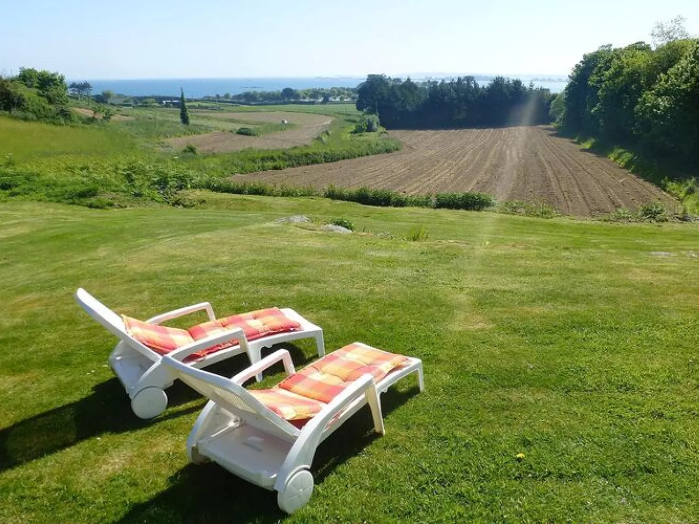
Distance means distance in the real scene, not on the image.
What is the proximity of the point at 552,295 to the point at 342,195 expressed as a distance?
24564 mm

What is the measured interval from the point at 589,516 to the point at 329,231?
12.9 meters

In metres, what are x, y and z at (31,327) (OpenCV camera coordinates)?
(-5.30, 1.09, 8.33)

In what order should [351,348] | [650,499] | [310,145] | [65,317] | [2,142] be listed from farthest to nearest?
[310,145] > [2,142] > [65,317] > [351,348] > [650,499]

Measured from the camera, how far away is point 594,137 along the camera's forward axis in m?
72.9

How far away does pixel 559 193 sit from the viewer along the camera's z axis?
3592 cm

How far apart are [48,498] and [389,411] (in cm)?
335

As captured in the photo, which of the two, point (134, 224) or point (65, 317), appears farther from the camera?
point (134, 224)

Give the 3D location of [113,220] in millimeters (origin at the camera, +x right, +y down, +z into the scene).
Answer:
(-9193, -1621, 19471)

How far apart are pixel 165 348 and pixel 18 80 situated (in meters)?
62.6

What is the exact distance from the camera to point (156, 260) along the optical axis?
39.8 feet

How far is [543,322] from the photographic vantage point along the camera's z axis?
7655 millimetres

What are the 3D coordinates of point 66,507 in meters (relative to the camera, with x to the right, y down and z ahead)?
(-2.45, 2.13, 4.34)

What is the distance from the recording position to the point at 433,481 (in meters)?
4.53

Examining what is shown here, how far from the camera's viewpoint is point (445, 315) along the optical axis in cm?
807

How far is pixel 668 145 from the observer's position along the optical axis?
42.9 metres

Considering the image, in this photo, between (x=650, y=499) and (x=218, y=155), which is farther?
(x=218, y=155)

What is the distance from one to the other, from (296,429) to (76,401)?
328 cm

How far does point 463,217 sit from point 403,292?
17.1m

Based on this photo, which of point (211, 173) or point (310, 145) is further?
point (310, 145)

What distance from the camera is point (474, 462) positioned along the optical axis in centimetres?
473

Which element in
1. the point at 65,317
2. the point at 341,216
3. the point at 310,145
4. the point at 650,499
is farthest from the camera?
the point at 310,145

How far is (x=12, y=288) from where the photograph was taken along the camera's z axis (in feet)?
34.7
